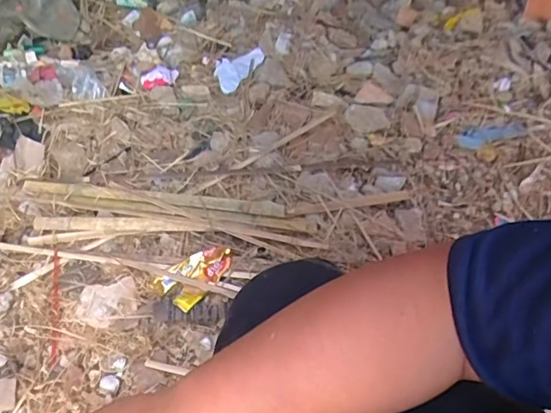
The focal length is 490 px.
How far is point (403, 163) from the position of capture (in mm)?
1115

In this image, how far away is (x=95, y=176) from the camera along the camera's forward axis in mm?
1055

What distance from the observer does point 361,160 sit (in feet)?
3.664

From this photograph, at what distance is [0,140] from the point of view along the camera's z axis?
1150 mm

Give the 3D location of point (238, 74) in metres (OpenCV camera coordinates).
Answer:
(-0.102, -0.357, 1.327)

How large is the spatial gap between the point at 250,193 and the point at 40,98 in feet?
2.053

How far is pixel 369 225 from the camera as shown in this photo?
99.4 centimetres

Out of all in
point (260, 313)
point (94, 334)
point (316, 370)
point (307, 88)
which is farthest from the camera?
point (307, 88)

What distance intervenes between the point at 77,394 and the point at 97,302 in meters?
0.161

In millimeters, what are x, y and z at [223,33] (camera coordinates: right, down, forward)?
(-159, -523, 1481)

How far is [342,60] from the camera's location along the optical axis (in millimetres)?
1357

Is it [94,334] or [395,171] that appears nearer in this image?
[94,334]

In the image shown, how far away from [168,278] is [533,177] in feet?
2.708

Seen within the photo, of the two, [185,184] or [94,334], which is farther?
[185,184]

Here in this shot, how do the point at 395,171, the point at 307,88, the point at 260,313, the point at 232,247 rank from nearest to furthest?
the point at 260,313
the point at 232,247
the point at 395,171
the point at 307,88

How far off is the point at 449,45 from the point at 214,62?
2.103ft

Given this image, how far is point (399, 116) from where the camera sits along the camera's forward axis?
3.978 feet

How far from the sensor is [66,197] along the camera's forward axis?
3.283ft

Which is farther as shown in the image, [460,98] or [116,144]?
[460,98]

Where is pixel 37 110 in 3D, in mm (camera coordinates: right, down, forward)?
(-604, -245, 1187)

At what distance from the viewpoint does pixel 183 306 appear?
851 mm

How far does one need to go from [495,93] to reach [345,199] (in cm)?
54.3

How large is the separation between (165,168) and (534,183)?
80.3cm
